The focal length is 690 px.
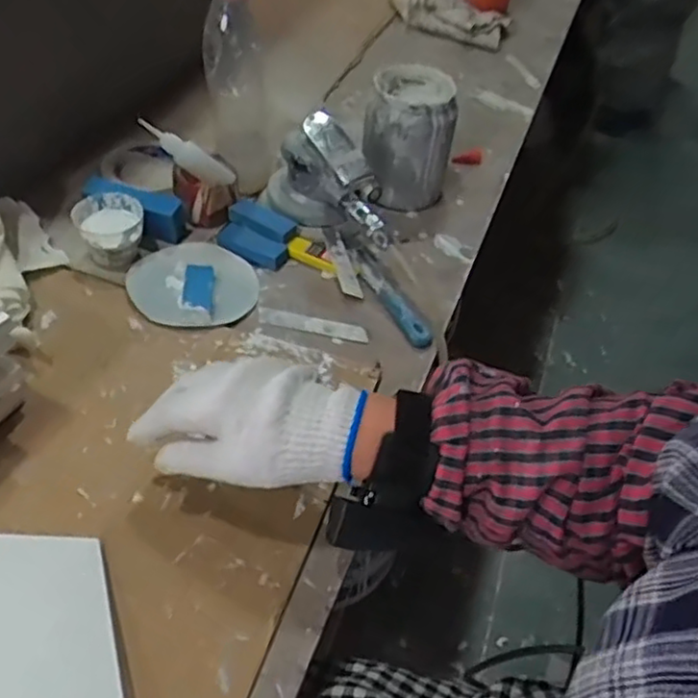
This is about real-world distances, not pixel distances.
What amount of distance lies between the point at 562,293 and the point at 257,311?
4.657ft

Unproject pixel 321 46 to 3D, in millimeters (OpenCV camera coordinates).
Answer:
(-48, -526, 1203)

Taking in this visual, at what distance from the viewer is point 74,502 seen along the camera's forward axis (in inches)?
19.06

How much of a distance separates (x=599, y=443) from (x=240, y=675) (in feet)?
0.834

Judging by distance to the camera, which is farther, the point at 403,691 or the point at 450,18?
the point at 450,18

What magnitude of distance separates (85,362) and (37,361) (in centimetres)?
3.6

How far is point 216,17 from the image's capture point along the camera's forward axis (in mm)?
634

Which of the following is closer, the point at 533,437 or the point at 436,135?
the point at 533,437

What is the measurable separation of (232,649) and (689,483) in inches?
11.03

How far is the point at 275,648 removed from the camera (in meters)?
0.429

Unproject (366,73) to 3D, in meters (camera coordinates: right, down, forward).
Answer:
(0.027, -0.422, 1.060)

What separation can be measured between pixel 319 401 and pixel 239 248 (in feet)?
1.029

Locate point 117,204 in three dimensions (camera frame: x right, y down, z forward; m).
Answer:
(-0.222, -0.139, 0.662)

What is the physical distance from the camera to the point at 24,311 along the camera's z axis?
57.9 cm

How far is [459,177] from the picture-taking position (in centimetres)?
83.6

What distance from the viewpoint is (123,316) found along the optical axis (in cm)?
60.9

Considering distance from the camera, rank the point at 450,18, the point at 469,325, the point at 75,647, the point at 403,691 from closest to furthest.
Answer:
the point at 75,647, the point at 403,691, the point at 450,18, the point at 469,325

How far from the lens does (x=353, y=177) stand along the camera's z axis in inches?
26.48

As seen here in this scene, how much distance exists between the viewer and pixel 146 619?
0.426 meters

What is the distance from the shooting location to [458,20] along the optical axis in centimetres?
112.0

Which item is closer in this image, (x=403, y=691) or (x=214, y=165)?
(x=403, y=691)

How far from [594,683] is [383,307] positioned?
1.416ft

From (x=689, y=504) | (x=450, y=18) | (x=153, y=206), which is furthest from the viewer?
(x=450, y=18)
